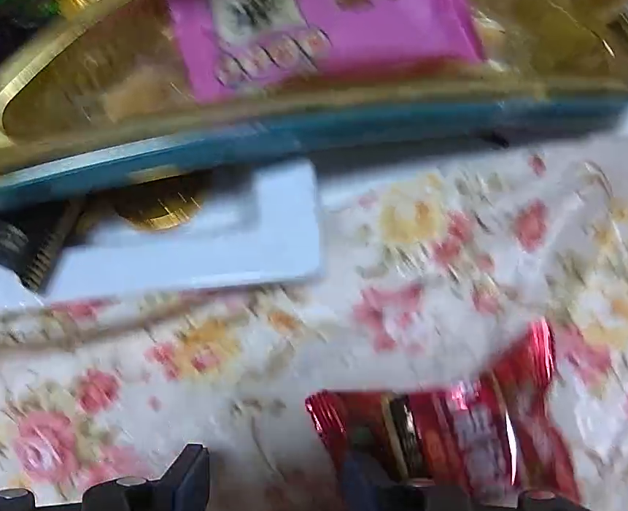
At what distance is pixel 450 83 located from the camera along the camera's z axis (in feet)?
0.611

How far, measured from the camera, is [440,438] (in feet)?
0.476

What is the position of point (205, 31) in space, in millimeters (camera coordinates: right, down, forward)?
(-37, -81, 181)

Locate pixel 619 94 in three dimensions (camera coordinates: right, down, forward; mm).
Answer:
(132, -74, 203)

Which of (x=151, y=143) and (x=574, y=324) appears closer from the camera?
(x=151, y=143)

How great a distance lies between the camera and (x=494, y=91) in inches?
7.46

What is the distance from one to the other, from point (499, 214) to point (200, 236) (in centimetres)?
11.1

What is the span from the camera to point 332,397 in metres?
0.172

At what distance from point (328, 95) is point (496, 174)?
6.9cm

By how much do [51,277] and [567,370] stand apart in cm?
19.5

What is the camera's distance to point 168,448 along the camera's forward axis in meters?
0.177

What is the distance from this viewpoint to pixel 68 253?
0.190 m

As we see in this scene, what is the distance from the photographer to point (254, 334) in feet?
0.626

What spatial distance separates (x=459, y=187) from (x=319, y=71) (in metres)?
0.065

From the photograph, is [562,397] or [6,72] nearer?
[6,72]

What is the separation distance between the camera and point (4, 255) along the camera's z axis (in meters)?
0.181

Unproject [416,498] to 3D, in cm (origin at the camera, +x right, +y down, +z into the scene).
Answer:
(2.0, 4.6, 9.5)

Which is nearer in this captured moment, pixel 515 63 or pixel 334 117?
pixel 334 117

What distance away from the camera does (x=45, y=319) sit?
0.176 metres

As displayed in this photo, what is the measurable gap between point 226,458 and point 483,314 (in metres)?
0.105

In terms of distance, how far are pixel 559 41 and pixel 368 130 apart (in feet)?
0.334
